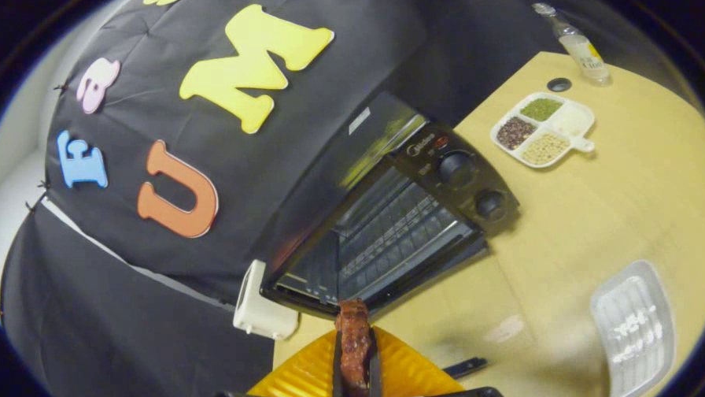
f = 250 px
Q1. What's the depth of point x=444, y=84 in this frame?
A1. 54.6 cm

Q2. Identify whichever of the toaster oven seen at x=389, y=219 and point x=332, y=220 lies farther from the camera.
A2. the toaster oven seen at x=389, y=219

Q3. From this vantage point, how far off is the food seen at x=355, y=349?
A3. 9.8 cm

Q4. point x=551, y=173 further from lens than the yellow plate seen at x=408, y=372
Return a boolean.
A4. true

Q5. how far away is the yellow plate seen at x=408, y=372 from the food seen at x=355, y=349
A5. 2.9 cm

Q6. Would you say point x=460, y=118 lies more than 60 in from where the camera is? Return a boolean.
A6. false

